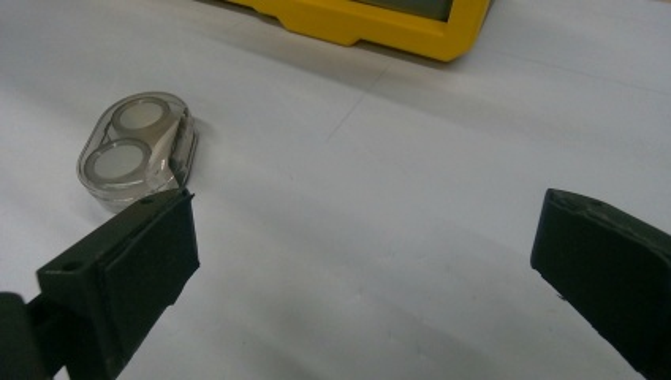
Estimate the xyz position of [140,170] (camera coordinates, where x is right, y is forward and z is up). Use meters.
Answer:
(-0.079, 0.138, 0.008)

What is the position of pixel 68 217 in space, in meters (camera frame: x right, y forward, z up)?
(-0.112, 0.144, -0.012)

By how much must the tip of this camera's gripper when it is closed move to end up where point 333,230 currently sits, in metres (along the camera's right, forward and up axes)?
(-0.010, 0.030, -0.010)

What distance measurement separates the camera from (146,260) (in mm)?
67

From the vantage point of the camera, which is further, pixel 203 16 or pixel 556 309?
pixel 203 16

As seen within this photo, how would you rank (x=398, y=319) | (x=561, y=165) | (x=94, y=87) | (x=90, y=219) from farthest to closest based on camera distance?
(x=94, y=87), (x=561, y=165), (x=90, y=219), (x=398, y=319)

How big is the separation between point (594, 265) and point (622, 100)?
185mm

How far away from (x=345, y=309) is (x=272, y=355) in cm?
2.8

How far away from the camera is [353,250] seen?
13.6cm

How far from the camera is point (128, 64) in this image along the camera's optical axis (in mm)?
218

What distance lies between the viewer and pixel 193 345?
0.370ft

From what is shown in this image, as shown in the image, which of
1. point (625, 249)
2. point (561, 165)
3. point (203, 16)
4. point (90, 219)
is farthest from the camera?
point (203, 16)

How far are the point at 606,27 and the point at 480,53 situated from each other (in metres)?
0.115

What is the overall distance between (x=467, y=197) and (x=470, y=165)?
21mm

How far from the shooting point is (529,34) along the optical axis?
25.2cm

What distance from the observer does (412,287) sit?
12.7 cm

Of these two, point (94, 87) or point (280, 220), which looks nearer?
point (280, 220)

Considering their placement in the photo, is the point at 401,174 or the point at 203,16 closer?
the point at 401,174

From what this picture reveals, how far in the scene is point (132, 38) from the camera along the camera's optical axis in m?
0.238

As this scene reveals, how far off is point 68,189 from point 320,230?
0.116 metres

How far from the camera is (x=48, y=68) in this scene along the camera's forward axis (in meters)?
0.214

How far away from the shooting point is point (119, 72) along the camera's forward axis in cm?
21.2

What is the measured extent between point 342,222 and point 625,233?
0.094m

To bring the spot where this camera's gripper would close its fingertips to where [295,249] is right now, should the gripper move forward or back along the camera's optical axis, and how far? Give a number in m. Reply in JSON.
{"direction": "forward", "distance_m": 0.024}

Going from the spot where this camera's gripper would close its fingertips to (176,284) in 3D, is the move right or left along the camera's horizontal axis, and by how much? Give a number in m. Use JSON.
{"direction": "left", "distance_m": 0.045}

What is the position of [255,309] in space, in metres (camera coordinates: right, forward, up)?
(-0.028, 0.121, -0.042)

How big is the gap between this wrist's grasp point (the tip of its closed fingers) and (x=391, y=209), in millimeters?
40
